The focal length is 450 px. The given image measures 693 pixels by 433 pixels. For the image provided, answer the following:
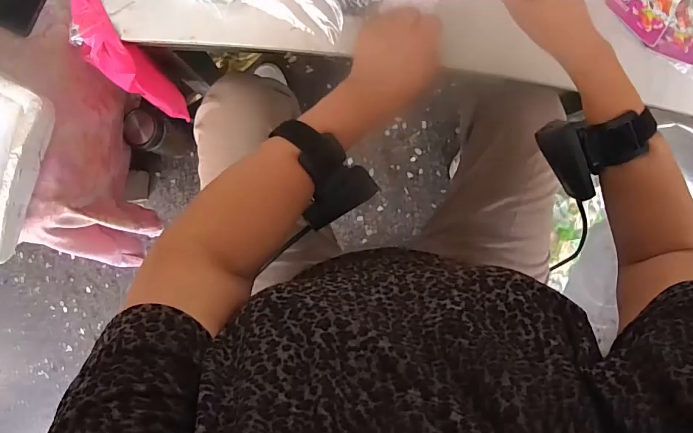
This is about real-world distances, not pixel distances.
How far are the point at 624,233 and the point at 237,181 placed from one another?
0.317 metres

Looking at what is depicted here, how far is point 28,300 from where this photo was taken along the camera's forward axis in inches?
34.77

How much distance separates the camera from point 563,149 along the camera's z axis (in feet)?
1.120

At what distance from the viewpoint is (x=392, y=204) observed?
35.23 inches

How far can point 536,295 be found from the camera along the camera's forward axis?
0.870 ft

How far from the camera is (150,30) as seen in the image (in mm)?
421

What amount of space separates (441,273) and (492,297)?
0.137ft

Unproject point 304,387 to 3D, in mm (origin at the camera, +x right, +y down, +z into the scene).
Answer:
(-21, 83, 207)

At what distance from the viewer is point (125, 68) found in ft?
1.419

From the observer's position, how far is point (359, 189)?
401mm

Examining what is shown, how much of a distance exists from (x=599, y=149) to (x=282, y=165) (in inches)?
10.11

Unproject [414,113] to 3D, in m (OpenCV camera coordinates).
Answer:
(0.135, -0.206, 0.880)

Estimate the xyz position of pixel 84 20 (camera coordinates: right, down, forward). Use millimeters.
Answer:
(-305, -209, 416)

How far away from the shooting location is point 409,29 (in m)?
0.371

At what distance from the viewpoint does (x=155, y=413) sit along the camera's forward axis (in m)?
0.182

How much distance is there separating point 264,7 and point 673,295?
428 mm
